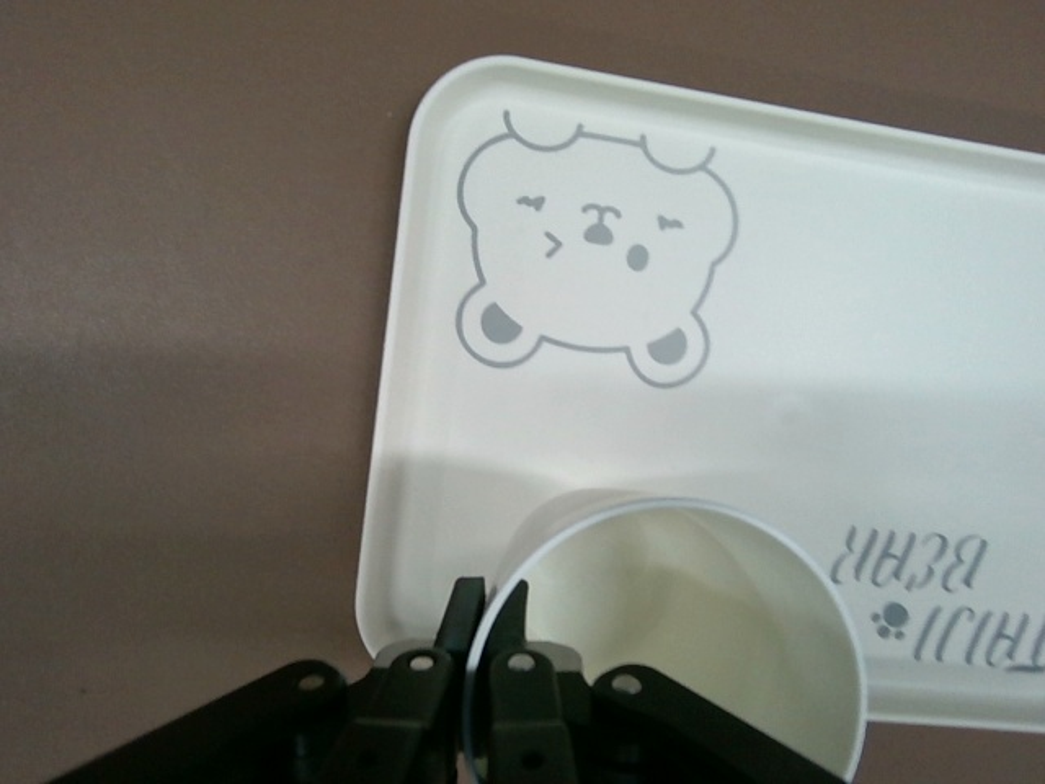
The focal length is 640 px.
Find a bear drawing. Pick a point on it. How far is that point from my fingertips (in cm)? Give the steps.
Where the fingertips would meet: pixel (487, 638), depth ≈ 16.4 cm
Bear drawing: pixel (590, 245), depth ≈ 23.0 cm
Forward = object depth - fingertip depth = 23.0 - 16.4 = 6.6 cm
Right of the fingertips ≈ 3.3 cm
Down from the fingertips ≈ -11.8 cm
Total distance = √(forward² + right² + down²) = √(6.6² + 3.3² + (-11.8)²) = 13.9 cm
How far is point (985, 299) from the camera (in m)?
0.250
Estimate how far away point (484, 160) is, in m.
0.224
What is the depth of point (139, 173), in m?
0.215
